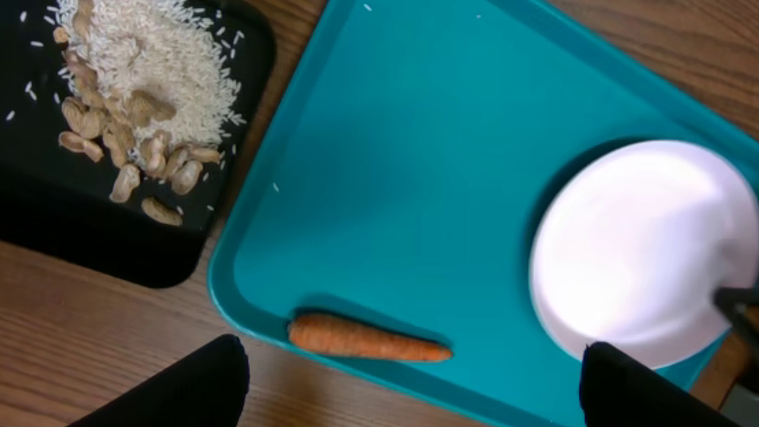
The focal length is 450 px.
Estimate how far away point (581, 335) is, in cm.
37.4
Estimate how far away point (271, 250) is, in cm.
32.7
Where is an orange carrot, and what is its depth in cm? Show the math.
Pixel: (327, 335)
Edge pixels: (289, 329), (451, 352)
Size in the image = sqrt((451 - 289)^2 + (352 - 329)^2) = 164 px
Real size ≈ 12.8 cm
Distance = focal length * real size / size in the image = 450 * 12.8 / 164 = 35.1 cm
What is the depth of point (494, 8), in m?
0.306
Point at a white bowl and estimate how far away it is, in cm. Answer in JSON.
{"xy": [651, 236], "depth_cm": 36.1}
